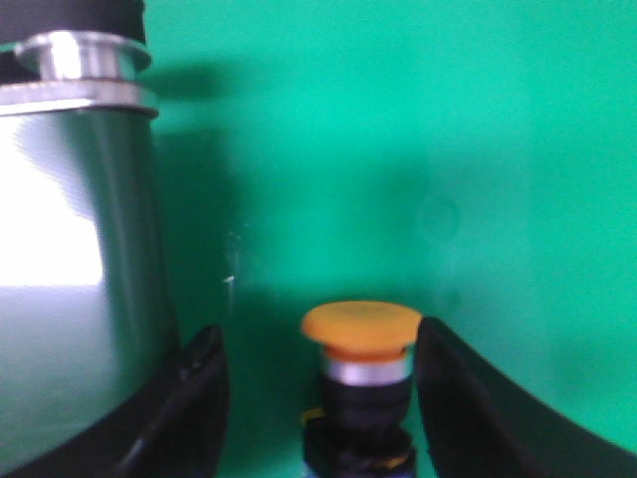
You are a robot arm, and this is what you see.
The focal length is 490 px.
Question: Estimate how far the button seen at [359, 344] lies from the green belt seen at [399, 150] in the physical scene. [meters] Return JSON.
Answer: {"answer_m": 0.068}

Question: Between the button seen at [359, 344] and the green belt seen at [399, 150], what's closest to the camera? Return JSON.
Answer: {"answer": "button"}

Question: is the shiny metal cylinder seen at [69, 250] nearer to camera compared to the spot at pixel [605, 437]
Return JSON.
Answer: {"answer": true}

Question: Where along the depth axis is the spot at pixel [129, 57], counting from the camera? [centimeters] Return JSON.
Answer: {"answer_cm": 10.9}

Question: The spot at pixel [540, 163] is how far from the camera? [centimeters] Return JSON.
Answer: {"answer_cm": 16.8}

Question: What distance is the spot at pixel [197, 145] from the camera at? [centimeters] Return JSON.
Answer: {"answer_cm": 15.3}

